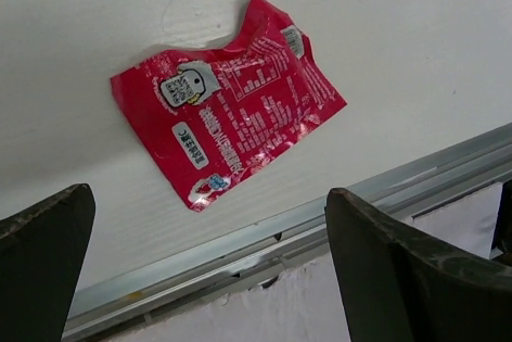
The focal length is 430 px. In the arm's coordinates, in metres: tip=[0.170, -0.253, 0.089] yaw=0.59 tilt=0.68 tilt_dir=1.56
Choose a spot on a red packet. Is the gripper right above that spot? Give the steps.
Red packet: at (213, 114)
Spot straight below the gripper: (154, 140)
Error right in the image ~ 0.029 m
Error up in the image ~ 0.011 m
Image right, in the arm's axes = (cos(yaw), sin(yaw)) = (cos(0.59), sin(0.59)) = (0.831, 0.556)
Image up, in the arm's axes = (-sin(yaw), cos(yaw)) = (-0.556, 0.831)
Move = error right * image right + error up * image up = 0.029 * (0.831, 0.556) + 0.011 * (-0.556, 0.831) = (0.018, 0.025) m
New position = tip + move = (0.170, -0.253) + (0.018, 0.025) = (0.188, -0.228) m
Distance to move = sqrt(0.018**2 + 0.025**2) = 0.031 m
Lined up (within 0.02 m)? 0.031 >= 0.02, so no
